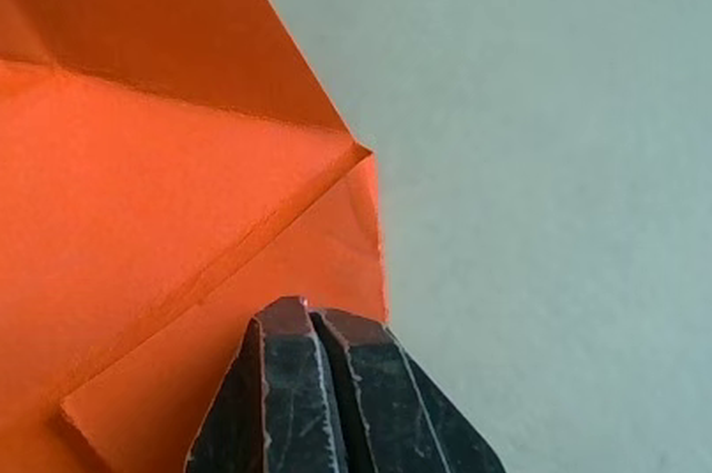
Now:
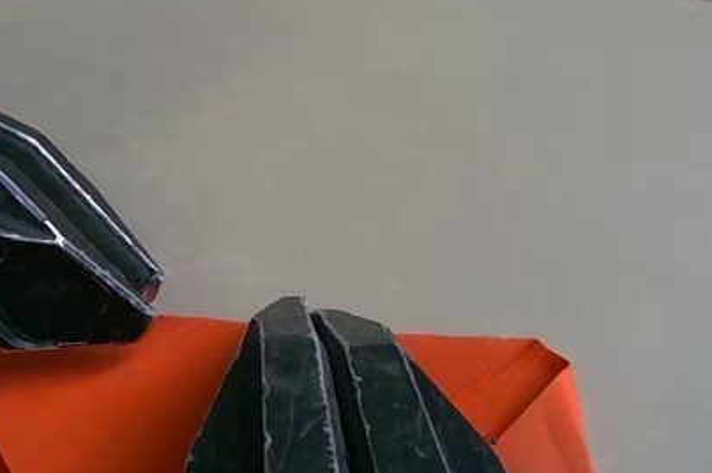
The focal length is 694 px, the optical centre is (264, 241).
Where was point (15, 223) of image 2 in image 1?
moved
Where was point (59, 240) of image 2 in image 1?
moved
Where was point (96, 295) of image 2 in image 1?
moved
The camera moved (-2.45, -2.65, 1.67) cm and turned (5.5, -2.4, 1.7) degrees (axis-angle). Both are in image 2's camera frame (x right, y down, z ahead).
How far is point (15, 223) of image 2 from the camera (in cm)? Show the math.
In image 1: it moved, so can't triangulate
Depth by eye: about 8.9 cm
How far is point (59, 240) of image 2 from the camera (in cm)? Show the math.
In image 1: it moved, so can't triangulate
Depth by eye: about 9.2 cm
